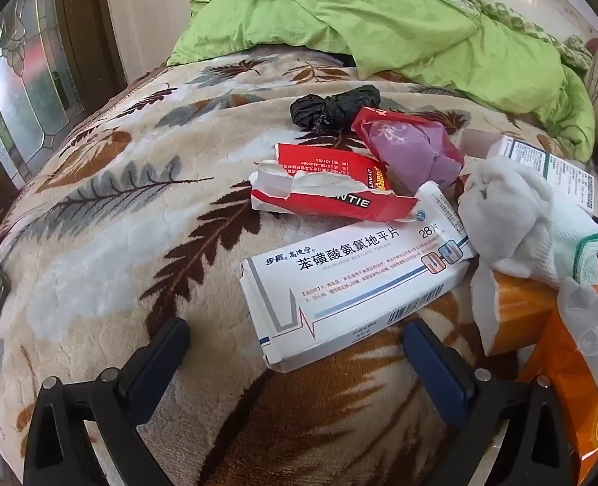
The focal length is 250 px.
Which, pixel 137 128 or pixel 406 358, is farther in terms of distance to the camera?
pixel 137 128

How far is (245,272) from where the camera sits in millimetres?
106

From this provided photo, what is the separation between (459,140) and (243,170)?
23.8 cm

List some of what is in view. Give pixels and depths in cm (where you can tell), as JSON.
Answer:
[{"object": "black crumpled bag", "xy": [335, 107], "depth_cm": 18.5}, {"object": "glass door", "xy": [23, 85]}, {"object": "torn red carton", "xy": [327, 187], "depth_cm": 10.4}, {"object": "white medicine box", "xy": [352, 286], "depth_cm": 10.3}, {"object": "white sock", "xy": [516, 220]}, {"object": "leaf-patterned blanket", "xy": [134, 228], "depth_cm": 14.0}]

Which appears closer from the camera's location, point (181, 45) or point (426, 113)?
point (426, 113)

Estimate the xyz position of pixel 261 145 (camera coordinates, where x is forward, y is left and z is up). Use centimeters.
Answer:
(19.4, 3.0, 8.0)

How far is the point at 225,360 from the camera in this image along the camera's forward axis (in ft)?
0.311

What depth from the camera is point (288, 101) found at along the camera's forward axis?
0.748 feet

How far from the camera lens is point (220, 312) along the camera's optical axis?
0.358ft

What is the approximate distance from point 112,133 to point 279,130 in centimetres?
23.0

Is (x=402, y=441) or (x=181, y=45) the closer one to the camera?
(x=402, y=441)

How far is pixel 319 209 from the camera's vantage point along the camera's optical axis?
0.118 m

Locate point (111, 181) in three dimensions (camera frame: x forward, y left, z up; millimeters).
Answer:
(170, 162, 54)

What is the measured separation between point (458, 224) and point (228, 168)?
6.14 inches

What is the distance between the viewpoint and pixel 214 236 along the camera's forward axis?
5.39 inches

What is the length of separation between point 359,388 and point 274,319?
0.148 feet

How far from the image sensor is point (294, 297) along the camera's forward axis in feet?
0.323

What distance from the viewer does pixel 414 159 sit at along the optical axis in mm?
135
